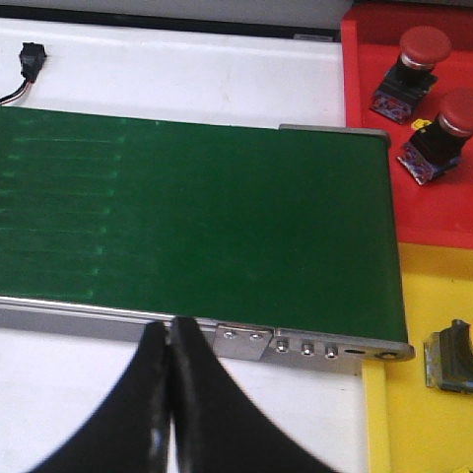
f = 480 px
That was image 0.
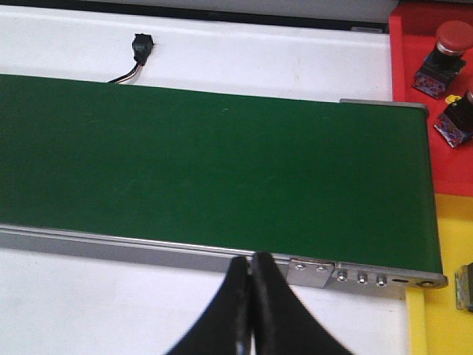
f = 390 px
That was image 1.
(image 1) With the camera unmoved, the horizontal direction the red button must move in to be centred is left.
